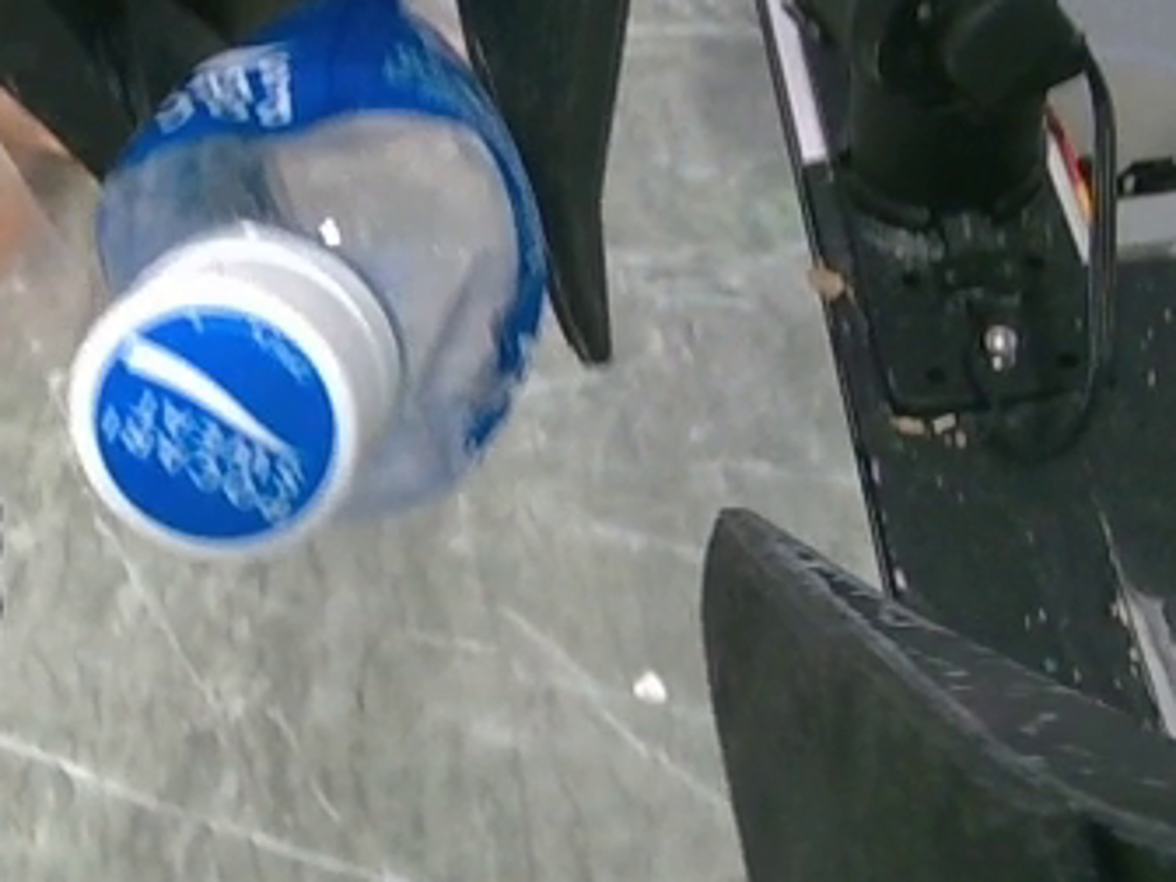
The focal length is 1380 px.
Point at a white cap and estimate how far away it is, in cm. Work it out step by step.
Location: (236, 386)
Opposite edges: (144, 533), (322, 248)
Apparent size = sqrt((322 - 144)**2 + (533 - 248)**2) = 336 px
Actual size ~ 3.5 cm
Distance from the camera = focal length * actual size / apparent size = 1380 * 3.5 / 336 = 14.4 cm
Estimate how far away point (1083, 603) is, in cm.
39.3
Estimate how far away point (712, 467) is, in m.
0.450
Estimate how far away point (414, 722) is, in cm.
42.3
